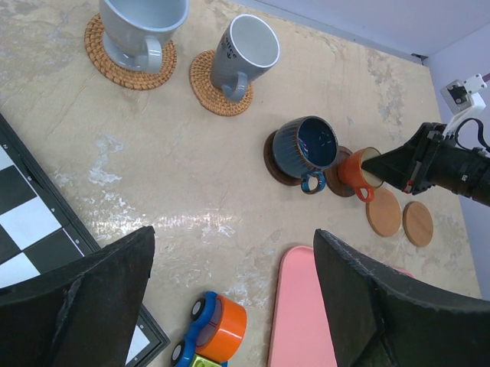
Q: To make the centring error on the orange cup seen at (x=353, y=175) worse, should the camera be rotated right or left?
A: left
Q: If air were blown at the orange cup from the outside inward toward the photo's middle, which way would the orange cup be pushed, right or left?
A: left
